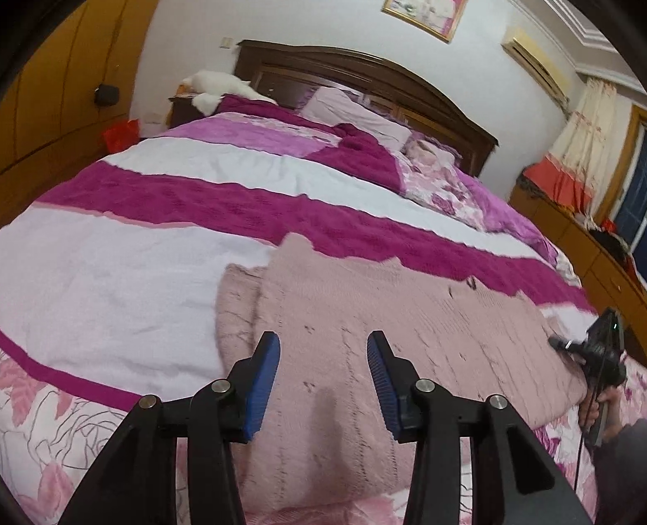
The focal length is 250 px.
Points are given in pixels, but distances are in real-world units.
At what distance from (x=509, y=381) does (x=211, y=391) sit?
0.963ft

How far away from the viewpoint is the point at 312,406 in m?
0.14

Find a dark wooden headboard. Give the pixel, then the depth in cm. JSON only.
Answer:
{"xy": [366, 87], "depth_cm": 143.7}

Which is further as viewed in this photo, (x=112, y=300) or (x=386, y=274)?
(x=386, y=274)

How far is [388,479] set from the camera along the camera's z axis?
11.0 centimetres

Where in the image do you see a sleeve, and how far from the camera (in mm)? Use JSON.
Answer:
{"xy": [234, 309], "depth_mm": 188}

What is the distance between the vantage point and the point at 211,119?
870 mm

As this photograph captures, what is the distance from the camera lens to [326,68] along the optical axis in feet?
4.42

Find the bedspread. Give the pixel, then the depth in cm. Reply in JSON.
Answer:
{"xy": [118, 276], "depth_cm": 17.5}

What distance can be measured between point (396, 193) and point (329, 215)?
0.31 metres

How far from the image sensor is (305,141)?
90.3 cm

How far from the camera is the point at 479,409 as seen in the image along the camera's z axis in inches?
2.48

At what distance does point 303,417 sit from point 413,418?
3.61 inches

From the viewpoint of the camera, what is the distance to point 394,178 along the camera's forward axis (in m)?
0.66

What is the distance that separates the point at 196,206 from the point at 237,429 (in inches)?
12.62

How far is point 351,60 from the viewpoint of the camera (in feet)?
4.33

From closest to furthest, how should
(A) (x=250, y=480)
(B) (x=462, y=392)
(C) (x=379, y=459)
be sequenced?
(A) (x=250, y=480) < (C) (x=379, y=459) < (B) (x=462, y=392)

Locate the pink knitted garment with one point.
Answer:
(386, 326)

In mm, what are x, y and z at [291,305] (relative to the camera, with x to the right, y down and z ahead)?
(-26, 35, 203)

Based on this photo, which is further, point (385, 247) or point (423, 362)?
point (385, 247)

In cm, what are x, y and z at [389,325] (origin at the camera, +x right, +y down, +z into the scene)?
(6.2, 5.9, 22.7)
